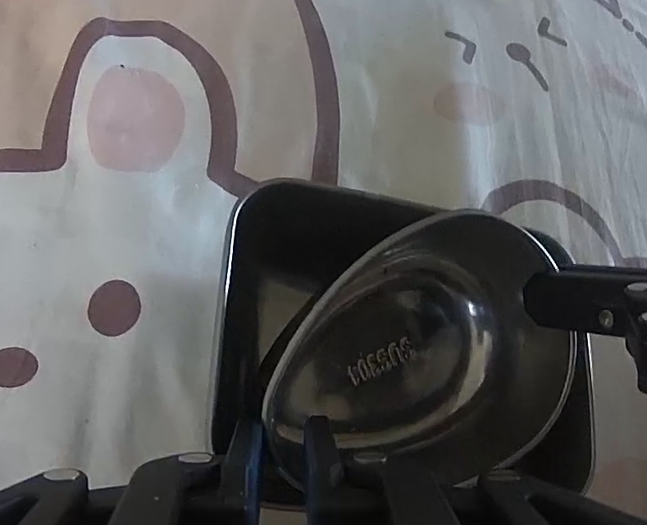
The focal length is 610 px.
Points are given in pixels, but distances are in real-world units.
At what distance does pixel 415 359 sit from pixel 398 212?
0.162ft

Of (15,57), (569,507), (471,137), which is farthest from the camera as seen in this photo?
(471,137)

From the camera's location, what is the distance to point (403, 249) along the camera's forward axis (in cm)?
18.9

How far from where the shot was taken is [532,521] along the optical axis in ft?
0.254

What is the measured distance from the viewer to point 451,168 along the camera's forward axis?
0.290 m

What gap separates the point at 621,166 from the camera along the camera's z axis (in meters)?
0.336

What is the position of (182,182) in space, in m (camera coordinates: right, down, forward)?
(-0.058, -0.033, 0.247)

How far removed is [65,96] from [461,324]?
7.55 inches

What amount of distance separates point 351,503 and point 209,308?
0.142 meters

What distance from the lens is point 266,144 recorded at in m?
0.267

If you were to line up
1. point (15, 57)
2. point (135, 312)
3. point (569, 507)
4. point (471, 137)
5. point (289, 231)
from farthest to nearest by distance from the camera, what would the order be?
point (471, 137), point (15, 57), point (135, 312), point (289, 231), point (569, 507)

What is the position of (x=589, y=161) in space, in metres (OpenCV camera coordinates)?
(0.153, -0.059, 0.327)

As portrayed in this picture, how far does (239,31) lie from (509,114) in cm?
15.1

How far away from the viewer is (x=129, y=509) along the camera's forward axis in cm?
7.9

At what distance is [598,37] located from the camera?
1.275ft

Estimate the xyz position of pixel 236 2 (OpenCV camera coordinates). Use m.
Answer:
(-0.044, -0.137, 0.299)

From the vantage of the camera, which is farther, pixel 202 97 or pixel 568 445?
pixel 202 97

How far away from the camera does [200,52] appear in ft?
0.914

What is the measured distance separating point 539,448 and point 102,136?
0.707 ft

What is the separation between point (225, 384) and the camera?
6.63 inches

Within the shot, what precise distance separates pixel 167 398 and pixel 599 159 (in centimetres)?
27.2

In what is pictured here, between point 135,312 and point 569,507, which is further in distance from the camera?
point 135,312
